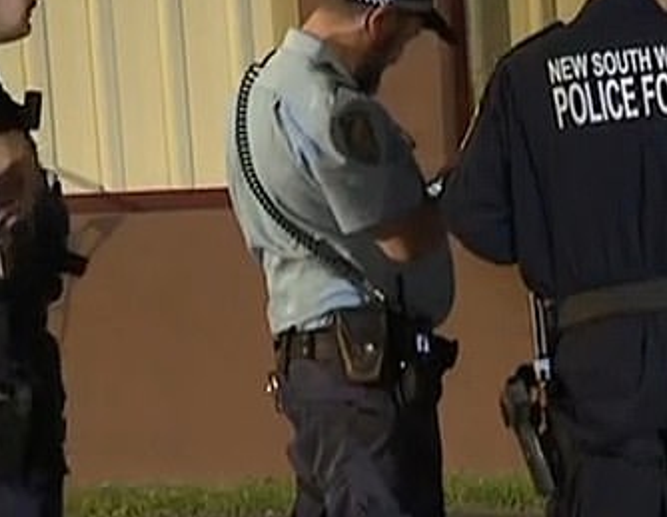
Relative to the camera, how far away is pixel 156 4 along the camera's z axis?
67.6 feet

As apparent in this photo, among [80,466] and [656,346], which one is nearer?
[656,346]

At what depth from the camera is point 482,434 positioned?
19.7 m

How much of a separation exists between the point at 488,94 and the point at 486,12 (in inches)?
318

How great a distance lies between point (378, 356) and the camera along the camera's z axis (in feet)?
38.7

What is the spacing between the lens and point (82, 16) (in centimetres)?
2077

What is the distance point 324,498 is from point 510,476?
7.52 m

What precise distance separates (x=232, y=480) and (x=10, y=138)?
8195 millimetres

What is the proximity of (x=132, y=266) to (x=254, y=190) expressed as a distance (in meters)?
8.32

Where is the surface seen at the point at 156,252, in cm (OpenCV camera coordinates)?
(-65, -2, 2030)

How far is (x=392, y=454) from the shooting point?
11.9 metres

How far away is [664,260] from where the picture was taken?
11.5 meters

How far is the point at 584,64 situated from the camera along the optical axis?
1161 centimetres

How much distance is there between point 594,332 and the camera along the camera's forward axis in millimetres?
11623

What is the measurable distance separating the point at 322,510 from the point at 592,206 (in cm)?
101

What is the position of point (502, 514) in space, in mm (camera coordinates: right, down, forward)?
(565, 856, 18531)

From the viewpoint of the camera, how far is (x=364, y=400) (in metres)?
11.9

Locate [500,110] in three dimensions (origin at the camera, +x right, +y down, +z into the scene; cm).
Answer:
(35, -31, 1177)

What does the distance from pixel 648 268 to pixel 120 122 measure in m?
9.40

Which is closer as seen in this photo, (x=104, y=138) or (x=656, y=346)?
(x=656, y=346)
